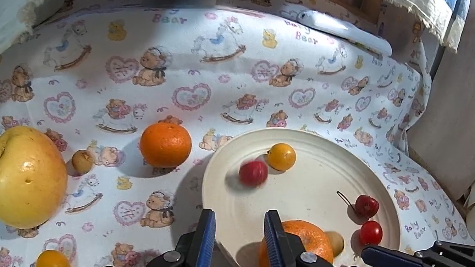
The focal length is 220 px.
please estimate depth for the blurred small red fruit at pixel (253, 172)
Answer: Roughly 194 millimeters from the viewpoint.
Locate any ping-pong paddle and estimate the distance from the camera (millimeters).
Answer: I can't see the ping-pong paddle here.
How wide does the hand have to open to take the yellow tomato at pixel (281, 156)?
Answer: Roughly 29 millimeters.
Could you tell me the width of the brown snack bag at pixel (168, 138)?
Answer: I can't tell, because I don't see any brown snack bag.
